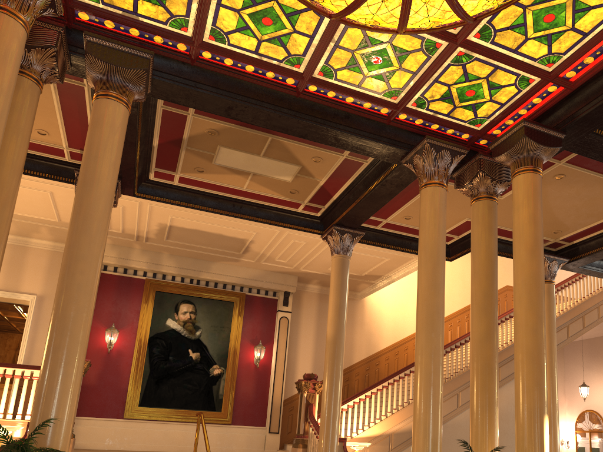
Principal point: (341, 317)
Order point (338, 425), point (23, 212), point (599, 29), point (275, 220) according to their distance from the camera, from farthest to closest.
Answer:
1. point (23, 212)
2. point (275, 220)
3. point (338, 425)
4. point (599, 29)

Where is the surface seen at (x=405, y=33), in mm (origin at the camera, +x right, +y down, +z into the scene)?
(599, -2846, 5140)

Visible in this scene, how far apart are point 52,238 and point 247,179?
6.38m

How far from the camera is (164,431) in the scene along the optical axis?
12.3 m

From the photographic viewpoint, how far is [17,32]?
14.0ft

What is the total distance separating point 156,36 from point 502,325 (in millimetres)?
9668

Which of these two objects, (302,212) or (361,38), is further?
(302,212)

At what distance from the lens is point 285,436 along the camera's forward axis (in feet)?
45.0

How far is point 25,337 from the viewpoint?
11.7 meters

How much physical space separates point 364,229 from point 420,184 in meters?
3.46

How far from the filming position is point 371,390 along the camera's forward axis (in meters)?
10.7

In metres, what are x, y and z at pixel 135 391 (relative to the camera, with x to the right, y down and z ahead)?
(-4.91, 1.76, 12.21)

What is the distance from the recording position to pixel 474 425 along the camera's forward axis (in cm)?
634

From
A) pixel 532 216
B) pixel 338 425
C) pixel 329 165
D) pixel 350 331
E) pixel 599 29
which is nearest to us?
pixel 599 29

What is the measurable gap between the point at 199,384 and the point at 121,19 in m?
9.06

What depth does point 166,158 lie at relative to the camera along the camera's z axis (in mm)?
8028

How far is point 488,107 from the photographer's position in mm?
6377

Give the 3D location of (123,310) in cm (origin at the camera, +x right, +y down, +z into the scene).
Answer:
(-534, -16, 1251)

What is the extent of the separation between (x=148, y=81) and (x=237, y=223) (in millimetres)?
5051

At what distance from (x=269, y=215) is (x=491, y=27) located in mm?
5352

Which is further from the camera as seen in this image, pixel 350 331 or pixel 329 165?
pixel 350 331

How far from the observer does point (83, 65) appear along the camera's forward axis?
5584mm

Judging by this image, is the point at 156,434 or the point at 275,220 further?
the point at 156,434
